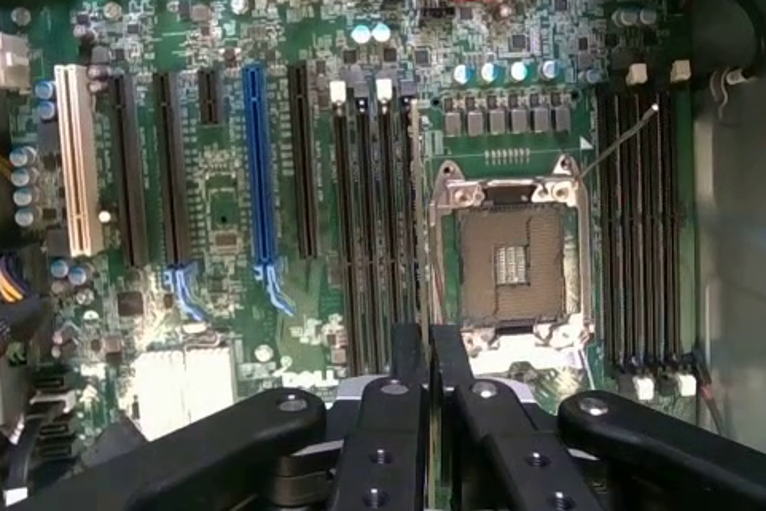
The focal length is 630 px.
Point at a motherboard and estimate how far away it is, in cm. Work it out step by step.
Pixel: (273, 169)
Opposite edges: (16, 204), (691, 164)
Size in the image = sqrt((691 - 16)^2 + (204 - 164)^2) = 676 px
Actual size: about 32.1 cm
Distance from the camera = focal length * actual size / size in the image = 630 * 32.1 / 676 = 29.9 cm
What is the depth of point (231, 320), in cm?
30.2
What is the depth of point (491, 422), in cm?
9.6
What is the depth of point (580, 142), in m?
0.302
